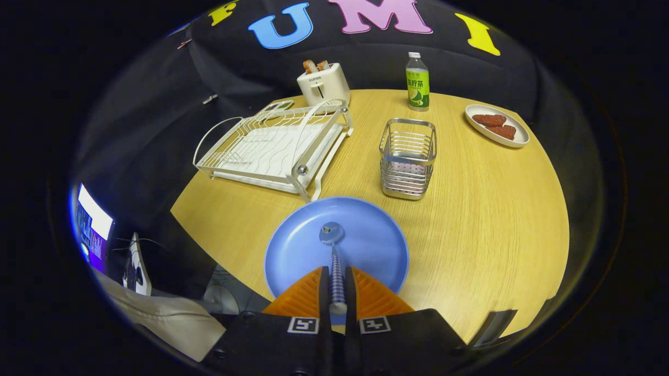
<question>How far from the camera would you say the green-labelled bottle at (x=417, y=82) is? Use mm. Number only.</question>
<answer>349</answer>
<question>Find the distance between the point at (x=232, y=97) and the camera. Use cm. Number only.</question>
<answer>83.0</answer>
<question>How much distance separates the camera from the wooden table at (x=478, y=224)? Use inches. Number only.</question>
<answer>7.8</answer>
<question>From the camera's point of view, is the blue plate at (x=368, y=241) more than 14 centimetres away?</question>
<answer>yep</answer>
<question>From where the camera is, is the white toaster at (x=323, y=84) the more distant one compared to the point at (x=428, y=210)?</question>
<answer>yep</answer>
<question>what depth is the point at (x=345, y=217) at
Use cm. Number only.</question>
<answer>26.6</answer>
